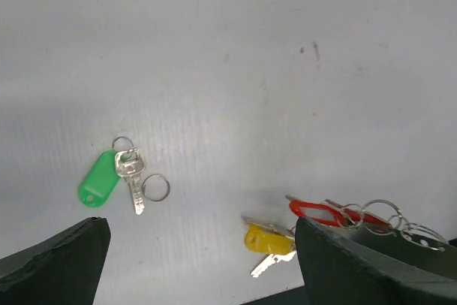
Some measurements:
**Question:** Along the camera's left-right direction, which way would the yellow-capped key at pixel [266, 242] have to move to get farther from the green-tagged key at pixel [96, 188]: left or right?
**Answer:** Right.

**Question:** Would cropping away the left half of the photo leave the green-tagged key at pixel [96, 188] in it?
**Answer:** No.

